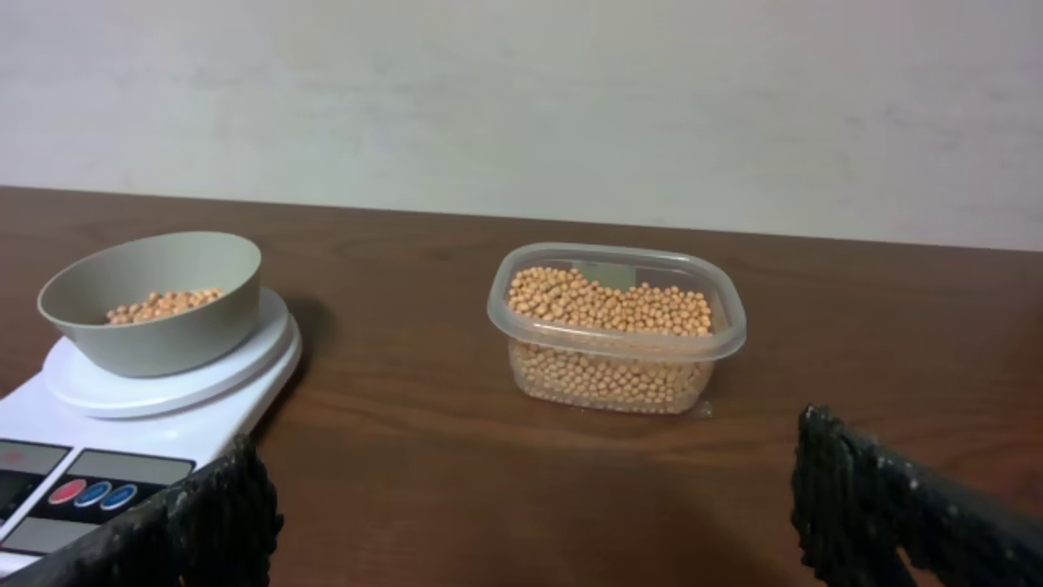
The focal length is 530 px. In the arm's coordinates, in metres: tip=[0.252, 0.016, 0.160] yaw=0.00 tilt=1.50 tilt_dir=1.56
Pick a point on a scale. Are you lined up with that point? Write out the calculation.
Scale: at (106, 434)
Spot straight below the gripper: below the picture
Gap right in the picture ≈ -0.228 m
Gap up in the picture ≈ 0.155 m
Picture right, in the arm's axes = (cos(yaw), sin(yaw)) = (cos(0.00), sin(0.00)) = (1.000, 0.000)
Picture up, in the arm's axes = (-sin(yaw), cos(yaw)) = (0.000, 1.000)
Move = gap right × picture right + gap up × picture up = -0.228 × (1.000, 0.000) + 0.155 × (0.000, 1.000) = (-0.228, 0.155) m
Goal = tip + move = (0.252, 0.016) + (-0.228, 0.155) = (0.024, 0.171) m
Distance to move = √((-0.228)² + 0.155²) = 0.276 m
Lined up (within 0.02 m)? 0.276 ≥ 0.02, so no
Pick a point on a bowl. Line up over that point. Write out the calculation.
Bowl: at (180, 261)
Spot straight below the gripper: below the picture
Gap right in the picture ≈ -0.241 m
Gap up in the picture ≈ 0.276 m
Picture right, in the arm's axes = (cos(yaw), sin(yaw)) = (cos(0.00), sin(0.00)) = (1.000, 0.000)
Picture up, in the arm's axes = (-sin(yaw), cos(yaw)) = (0.000, 1.000)
Move = gap right × picture right + gap up × picture up = -0.241 × (1.000, 0.000) + 0.276 × (0.000, 1.000) = (-0.241, 0.276) m
Goal = tip + move = (0.252, 0.016) + (-0.241, 0.276) = (0.011, 0.292) m
Distance to move = √((-0.241)² + 0.276²) = 0.366 m
Already lined up (within 0.02 m)? 0.366 ≥ 0.02, so no
